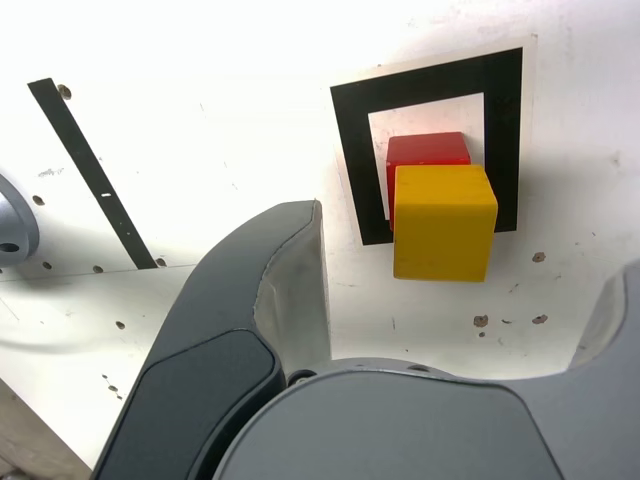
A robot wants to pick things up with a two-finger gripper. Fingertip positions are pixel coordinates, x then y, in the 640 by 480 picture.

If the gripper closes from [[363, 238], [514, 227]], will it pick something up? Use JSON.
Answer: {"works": true}

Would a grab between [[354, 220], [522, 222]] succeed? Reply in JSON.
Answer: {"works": true}

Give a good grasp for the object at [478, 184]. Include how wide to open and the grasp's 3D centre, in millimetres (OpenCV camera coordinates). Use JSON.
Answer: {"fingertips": [[371, 210], [505, 208]], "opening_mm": 63, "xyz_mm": [58, -15, 189]}

